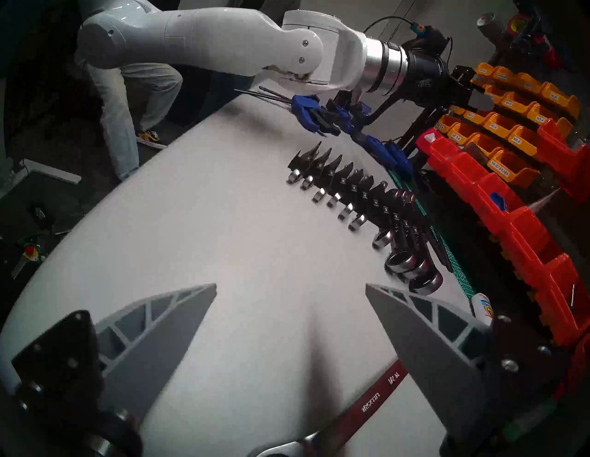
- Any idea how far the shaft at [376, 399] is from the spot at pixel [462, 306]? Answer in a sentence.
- The distance from the shaft at [376, 399] to the spot at pixel [462, 306] is 24.3 centimeters.
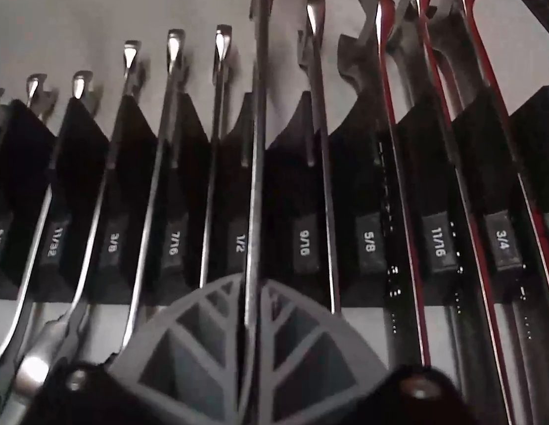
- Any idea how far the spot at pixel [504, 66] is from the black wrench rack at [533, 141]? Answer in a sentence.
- The distance from the spot at pixel [504, 66] to the black wrench rack at [533, 141] is 7.1 centimeters.
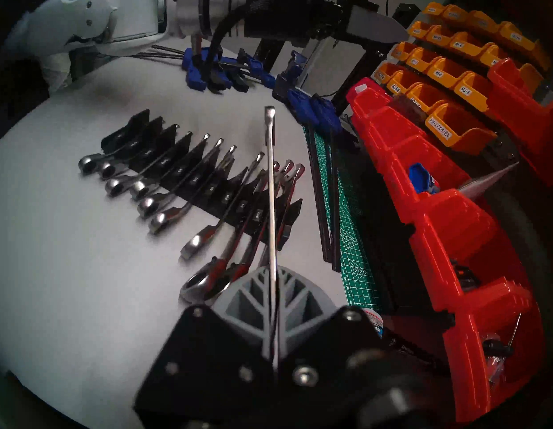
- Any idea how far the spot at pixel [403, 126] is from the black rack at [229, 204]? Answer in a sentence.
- The distance from the spot at pixel [403, 126] to the black rack at [229, 204] is 31.9 centimeters.
